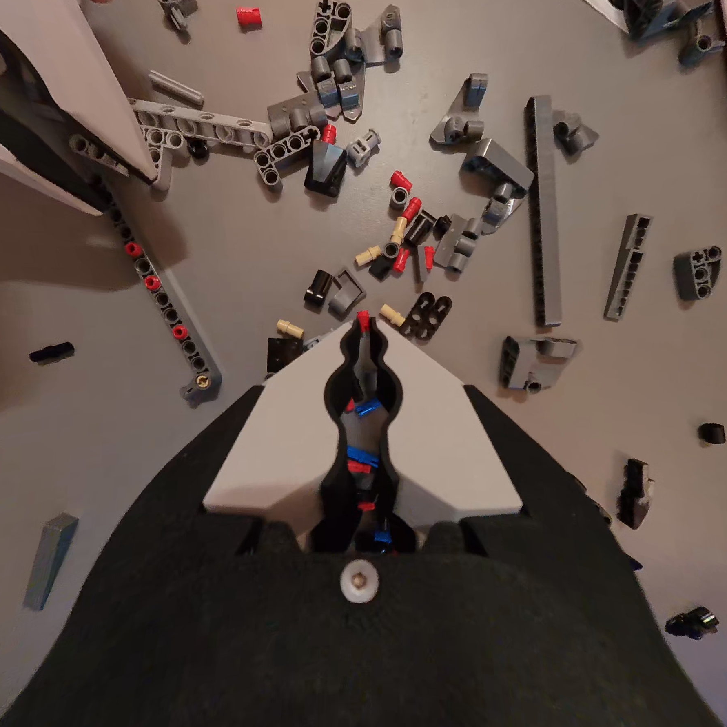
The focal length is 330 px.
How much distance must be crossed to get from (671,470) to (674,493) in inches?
0.46

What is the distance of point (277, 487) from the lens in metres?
0.07

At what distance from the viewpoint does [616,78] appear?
0.485 ft

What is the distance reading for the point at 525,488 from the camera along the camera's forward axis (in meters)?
0.07

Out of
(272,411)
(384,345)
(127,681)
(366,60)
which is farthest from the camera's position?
(366,60)

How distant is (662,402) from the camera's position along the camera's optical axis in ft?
0.53

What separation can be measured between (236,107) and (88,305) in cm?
11.2

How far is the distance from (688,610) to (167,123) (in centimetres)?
34.2

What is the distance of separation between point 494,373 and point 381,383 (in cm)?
7.7

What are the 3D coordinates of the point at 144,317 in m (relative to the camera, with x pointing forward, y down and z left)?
(0.151, -0.022, 0.101)

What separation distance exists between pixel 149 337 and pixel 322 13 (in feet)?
0.52

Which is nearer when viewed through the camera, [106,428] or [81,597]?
[81,597]

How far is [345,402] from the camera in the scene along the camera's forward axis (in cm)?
11.0

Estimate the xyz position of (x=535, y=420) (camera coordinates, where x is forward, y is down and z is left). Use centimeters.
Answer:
(16.2, 2.8, -8.5)

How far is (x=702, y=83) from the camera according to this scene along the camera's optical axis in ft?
0.49

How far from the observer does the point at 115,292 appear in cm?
15.0

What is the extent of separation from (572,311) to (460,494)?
0.435 feet

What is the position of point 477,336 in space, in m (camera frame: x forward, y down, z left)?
(0.158, -0.013, -0.055)

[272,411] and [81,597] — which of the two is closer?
[81,597]

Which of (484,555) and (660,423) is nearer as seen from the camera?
(484,555)

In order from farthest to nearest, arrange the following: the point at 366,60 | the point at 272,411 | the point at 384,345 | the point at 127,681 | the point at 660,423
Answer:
the point at 660,423 → the point at 366,60 → the point at 384,345 → the point at 272,411 → the point at 127,681

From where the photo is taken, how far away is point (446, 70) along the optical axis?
145mm

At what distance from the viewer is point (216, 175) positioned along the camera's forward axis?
0.15 m
